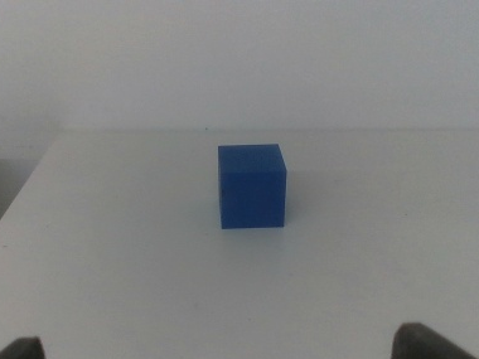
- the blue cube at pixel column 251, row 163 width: 5.0 cm
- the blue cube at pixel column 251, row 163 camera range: 43.7 cm
